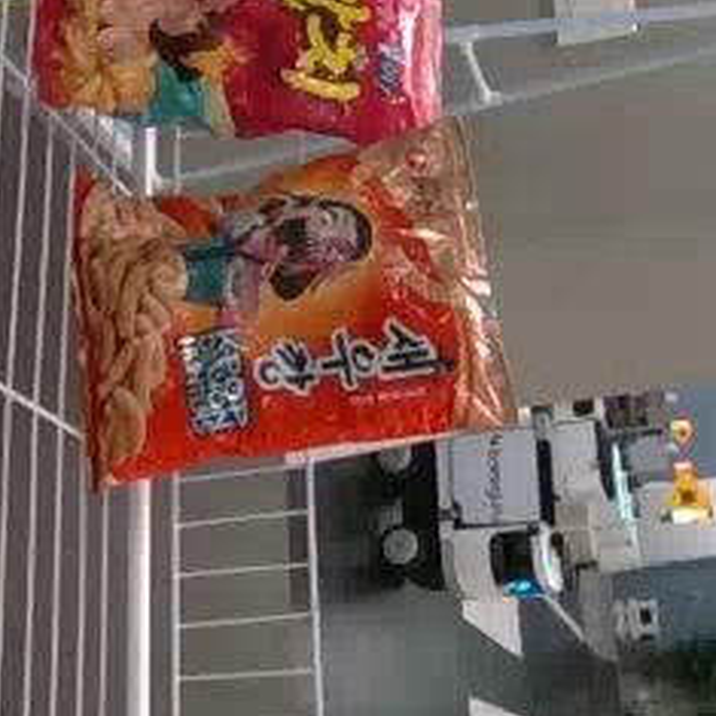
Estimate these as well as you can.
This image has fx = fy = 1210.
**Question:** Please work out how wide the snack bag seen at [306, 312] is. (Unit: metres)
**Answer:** around 0.138 m

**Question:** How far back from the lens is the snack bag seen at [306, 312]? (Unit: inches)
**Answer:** around 23.6 in

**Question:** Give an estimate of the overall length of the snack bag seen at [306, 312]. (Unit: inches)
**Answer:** around 8.1 in

